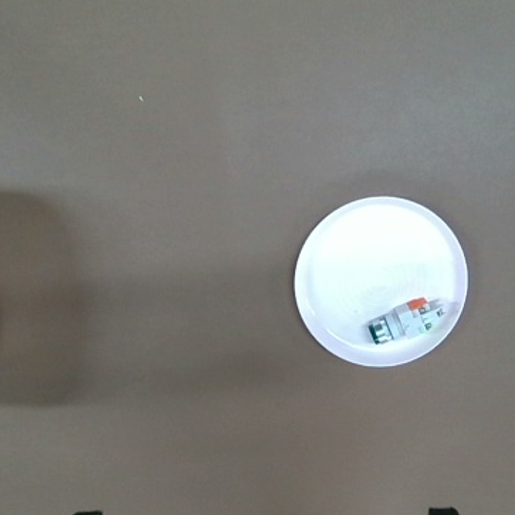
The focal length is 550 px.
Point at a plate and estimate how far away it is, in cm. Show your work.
Location: (382, 253)
Opposite edges: (320, 342), (441, 221)
Size in pixels = sqrt((441 - 320)^2 + (342 - 221)^2) = 171 px
Physical size: about 18.5 cm
Depth = focal length * physical size / size in pixels = 550 * 18.5 / 171 = 59.5 cm
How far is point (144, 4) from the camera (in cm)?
55.7
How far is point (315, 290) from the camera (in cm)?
60.7
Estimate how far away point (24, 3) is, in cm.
56.2
